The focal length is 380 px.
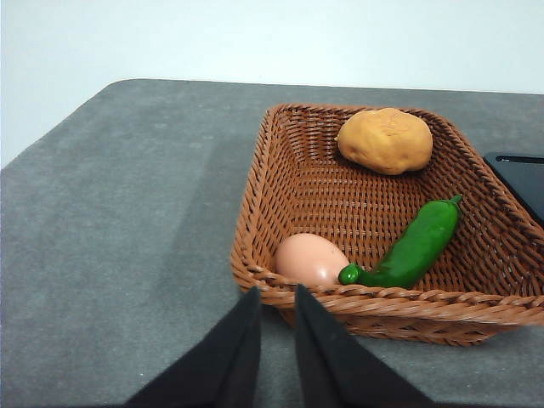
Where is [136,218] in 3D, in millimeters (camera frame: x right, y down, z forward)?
(-128, 12, 348)

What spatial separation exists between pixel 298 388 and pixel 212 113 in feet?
1.45

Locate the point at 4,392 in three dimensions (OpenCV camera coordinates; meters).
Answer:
(-0.150, 0.103, 0.210)

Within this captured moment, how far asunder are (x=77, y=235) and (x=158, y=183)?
100mm

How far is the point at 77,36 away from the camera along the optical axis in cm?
65.1

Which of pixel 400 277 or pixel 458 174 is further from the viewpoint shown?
pixel 458 174

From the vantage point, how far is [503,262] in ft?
0.84

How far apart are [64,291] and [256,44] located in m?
0.53

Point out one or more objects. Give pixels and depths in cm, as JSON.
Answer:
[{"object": "pale egg", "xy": [310, 259], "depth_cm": 24.1}, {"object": "green pepper", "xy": [412, 246], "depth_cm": 27.2}, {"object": "grey table", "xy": [120, 221], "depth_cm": 34.2}, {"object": "basket", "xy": [280, 170], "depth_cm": 35.2}]

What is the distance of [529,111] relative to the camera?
0.64m

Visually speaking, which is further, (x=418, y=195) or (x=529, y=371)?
(x=418, y=195)

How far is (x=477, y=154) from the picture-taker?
0.34m

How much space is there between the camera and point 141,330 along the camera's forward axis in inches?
9.79

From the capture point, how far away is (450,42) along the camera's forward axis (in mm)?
676

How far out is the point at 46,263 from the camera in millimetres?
295

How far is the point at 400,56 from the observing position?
0.69 m

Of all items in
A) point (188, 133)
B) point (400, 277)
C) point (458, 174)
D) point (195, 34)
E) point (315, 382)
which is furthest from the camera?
point (195, 34)

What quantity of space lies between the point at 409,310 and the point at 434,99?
0.57 meters
